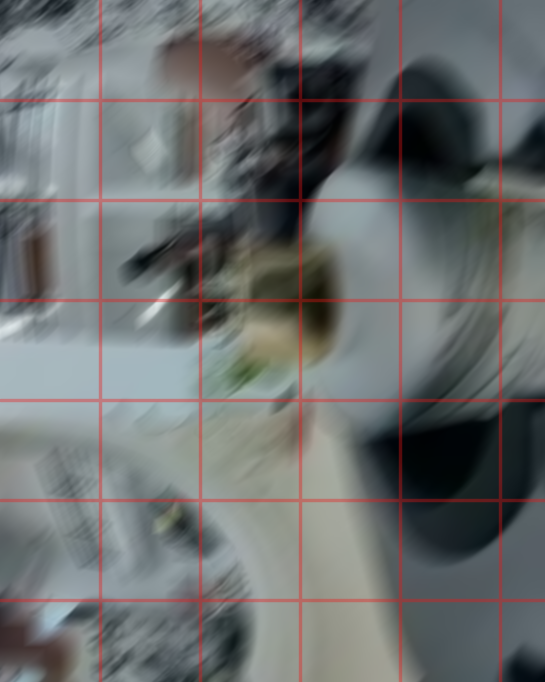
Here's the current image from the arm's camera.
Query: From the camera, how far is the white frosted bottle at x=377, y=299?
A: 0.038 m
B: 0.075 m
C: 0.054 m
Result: B: 0.075 m
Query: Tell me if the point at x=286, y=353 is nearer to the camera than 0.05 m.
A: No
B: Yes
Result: A: No
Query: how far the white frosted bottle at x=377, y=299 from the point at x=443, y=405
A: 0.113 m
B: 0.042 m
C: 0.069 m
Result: B: 0.042 m
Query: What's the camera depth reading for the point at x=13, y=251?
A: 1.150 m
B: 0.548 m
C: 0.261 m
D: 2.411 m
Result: D: 2.411 m
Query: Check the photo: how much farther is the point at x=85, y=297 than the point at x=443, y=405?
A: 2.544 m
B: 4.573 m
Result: A: 2.544 m
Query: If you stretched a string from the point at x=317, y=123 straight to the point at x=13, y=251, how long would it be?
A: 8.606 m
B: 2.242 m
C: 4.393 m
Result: C: 4.393 m
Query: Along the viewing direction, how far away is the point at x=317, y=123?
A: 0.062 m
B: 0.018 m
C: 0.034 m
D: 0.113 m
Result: D: 0.113 m
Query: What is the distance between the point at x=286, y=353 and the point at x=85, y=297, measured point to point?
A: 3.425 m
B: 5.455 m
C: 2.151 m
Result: A: 3.425 m
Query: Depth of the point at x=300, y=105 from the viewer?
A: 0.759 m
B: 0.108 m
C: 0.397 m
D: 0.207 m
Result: B: 0.108 m
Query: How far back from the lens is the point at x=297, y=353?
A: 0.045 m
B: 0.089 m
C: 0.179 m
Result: B: 0.089 m
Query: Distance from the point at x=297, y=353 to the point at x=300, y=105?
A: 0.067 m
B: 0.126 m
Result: B: 0.126 m
